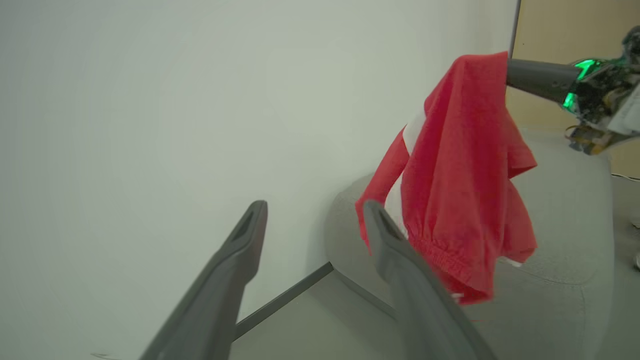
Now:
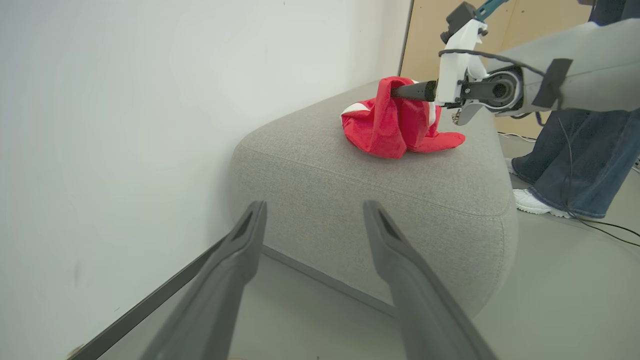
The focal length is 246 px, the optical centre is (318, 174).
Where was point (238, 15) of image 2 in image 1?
[340, 99]
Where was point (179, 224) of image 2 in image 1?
[288, 254]
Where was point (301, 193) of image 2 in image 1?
hidden
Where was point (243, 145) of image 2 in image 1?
[340, 196]
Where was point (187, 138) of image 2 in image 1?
[299, 190]
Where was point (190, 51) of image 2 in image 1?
[307, 130]
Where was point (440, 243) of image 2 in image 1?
[515, 304]
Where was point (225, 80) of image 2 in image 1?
[328, 146]
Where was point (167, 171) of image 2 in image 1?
[285, 214]
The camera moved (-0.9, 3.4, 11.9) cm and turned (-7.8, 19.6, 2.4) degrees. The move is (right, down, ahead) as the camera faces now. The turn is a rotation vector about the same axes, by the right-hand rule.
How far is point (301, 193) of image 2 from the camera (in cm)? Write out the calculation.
Match in image 1: hidden, so can't triangulate
Estimated depth ≈ 43.3 cm
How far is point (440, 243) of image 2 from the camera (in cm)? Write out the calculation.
Match in image 1: (515, 304)
Lens distortion: too large to triangulate
Estimated depth ≈ 34.8 cm
